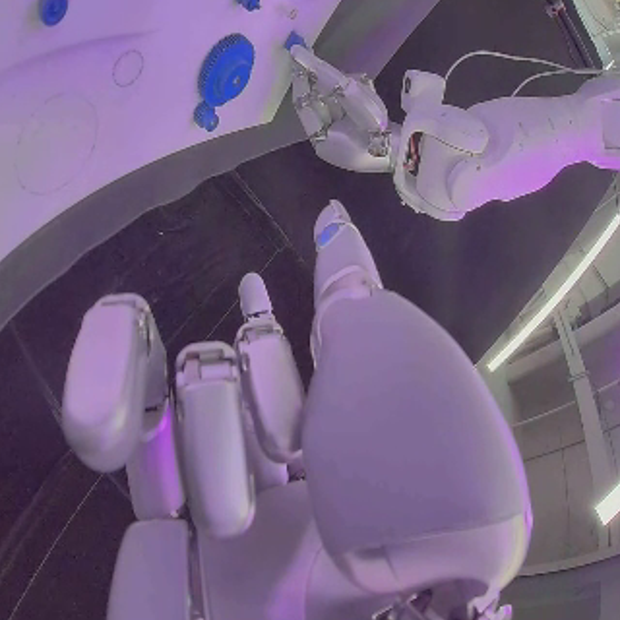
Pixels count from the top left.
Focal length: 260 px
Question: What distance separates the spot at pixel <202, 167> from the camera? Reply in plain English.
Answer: The camera is 31.9 cm from the spot at pixel <202, 167>.

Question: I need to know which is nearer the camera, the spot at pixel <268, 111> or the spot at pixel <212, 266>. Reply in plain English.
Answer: That would be the spot at pixel <268, 111>.

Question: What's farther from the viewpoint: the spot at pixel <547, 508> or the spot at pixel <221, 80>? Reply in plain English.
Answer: I'd go with the spot at pixel <547, 508>.

